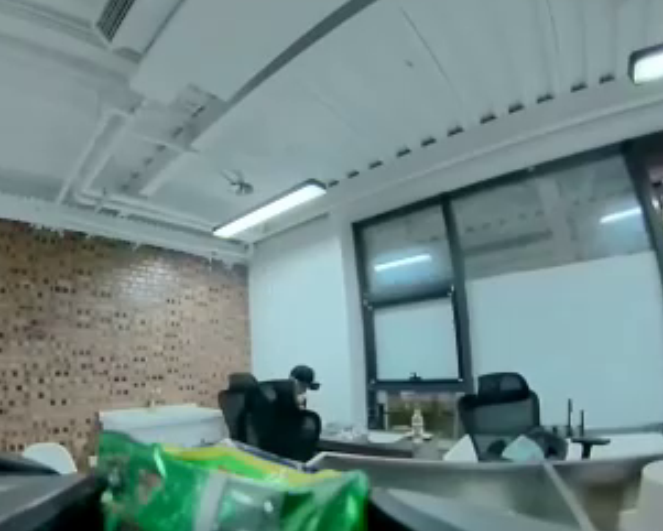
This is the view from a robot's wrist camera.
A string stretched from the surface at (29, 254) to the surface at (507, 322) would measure 409 centimetres.
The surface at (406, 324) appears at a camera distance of 320 centimetres.
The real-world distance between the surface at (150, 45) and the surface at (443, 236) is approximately 272 centimetres.
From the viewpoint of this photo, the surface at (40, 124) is 175 centimetres away.
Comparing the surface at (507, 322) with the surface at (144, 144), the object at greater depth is the surface at (507, 322).
